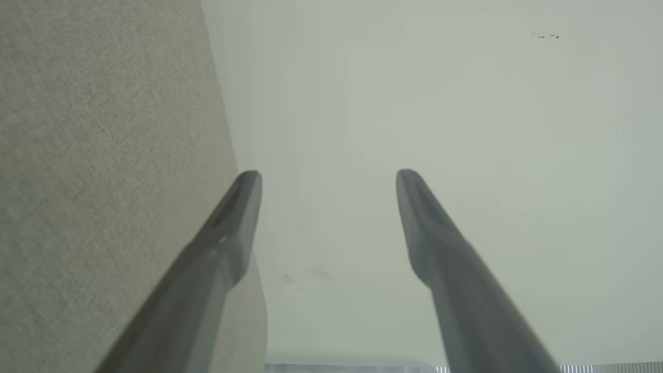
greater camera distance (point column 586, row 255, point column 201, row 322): Point column 586, row 255.
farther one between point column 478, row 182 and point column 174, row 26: Point column 478, row 182.
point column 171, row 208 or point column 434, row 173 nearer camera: Point column 171, row 208.
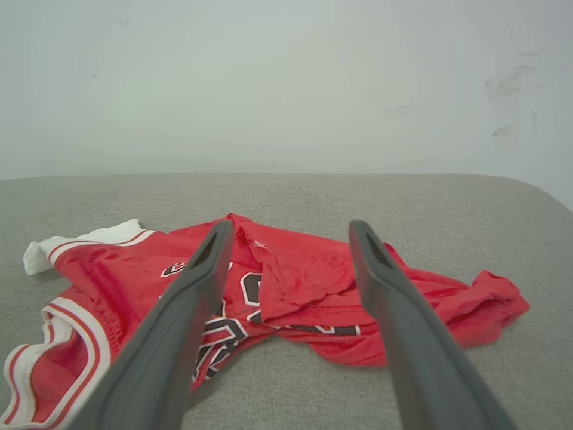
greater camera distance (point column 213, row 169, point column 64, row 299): Point column 213, row 169.
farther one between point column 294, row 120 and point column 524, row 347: Point column 294, row 120.
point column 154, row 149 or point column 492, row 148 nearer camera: Point column 492, row 148.
